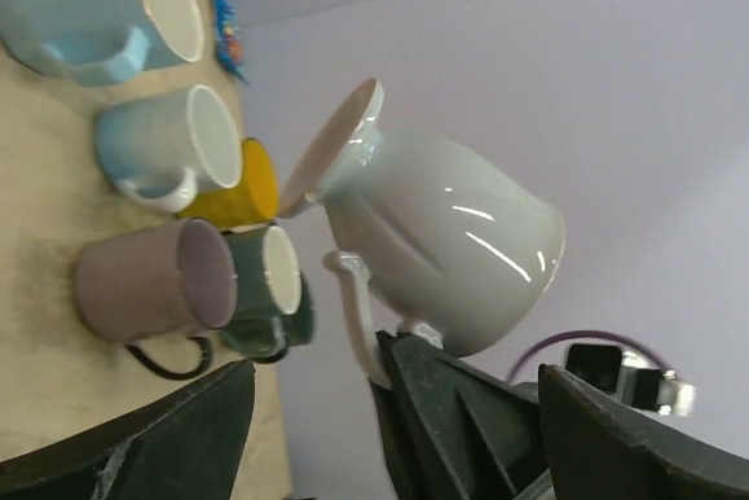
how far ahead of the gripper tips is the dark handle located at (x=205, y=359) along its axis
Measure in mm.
141 mm from the fingertips.
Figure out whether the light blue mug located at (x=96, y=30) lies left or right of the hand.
Left, that's it.
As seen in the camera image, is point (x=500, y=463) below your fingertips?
Yes.
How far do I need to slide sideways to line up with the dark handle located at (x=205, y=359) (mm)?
159 mm to the left, more or less.
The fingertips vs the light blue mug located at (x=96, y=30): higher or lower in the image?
In the image, the fingertips appear lower than the light blue mug located at (x=96, y=30).
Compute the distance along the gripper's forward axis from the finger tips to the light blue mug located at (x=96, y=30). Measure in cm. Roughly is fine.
26 cm forward.
